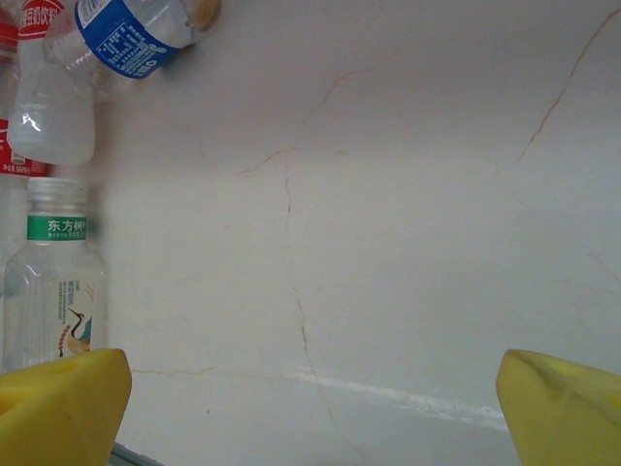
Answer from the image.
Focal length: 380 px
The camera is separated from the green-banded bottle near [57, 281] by 11.2 inches.
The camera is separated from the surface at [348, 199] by 8.2 inches.
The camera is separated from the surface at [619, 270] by 5.9 inches.
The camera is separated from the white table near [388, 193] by 7.7 inches.
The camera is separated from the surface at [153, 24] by 8.8 inches.
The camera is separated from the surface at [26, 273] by 11.0 inches.
